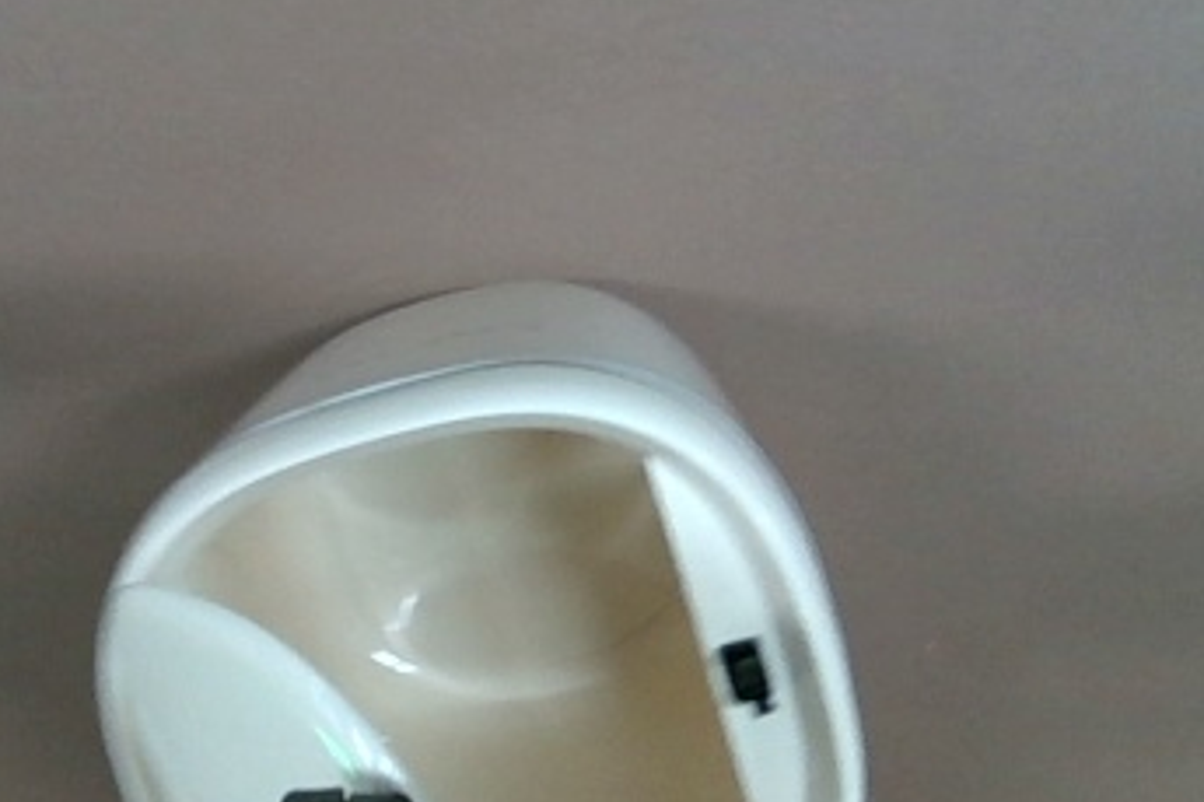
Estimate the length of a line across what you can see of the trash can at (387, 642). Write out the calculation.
True span ≈ 12.7 cm
Endpoints: (99, 642), (845, 642)
Span in pixels = 845 − 99 = 746 px
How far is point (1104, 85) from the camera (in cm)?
32.3
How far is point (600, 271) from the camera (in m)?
0.341
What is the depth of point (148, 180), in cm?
34.6
